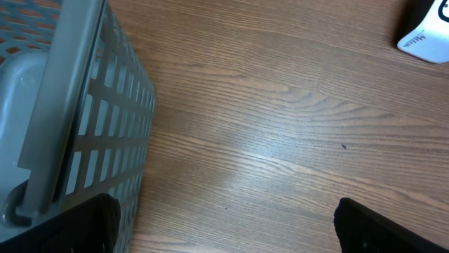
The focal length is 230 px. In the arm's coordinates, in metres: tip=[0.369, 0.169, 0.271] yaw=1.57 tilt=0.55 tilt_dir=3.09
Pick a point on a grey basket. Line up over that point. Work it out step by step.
Grey basket: at (77, 90)
Spot straight below the gripper: (219, 164)
Gap right in the image ≈ -0.070 m
Gap up in the image ≈ 0.052 m
Image right, in the arm's axes = (cos(yaw), sin(yaw)) = (cos(1.57), sin(1.57)) = (0.001, 1.000)
Image up, in the arm's axes = (-sin(yaw), cos(yaw)) = (-1.000, 0.001)
Move = gap right × image right + gap up × image up = -0.070 × (0.001, 1.000) + 0.052 × (-1.000, 0.001) = (-0.052, -0.070) m
Goal = tip + move = (0.369, 0.169) + (-0.052, -0.070) = (0.317, 0.099) m
Distance to move = √((-0.052)² + (-0.070)²) = 0.087 m
Lined up before moving (within 0.02 m)? 0.087 ≥ 0.02, so no
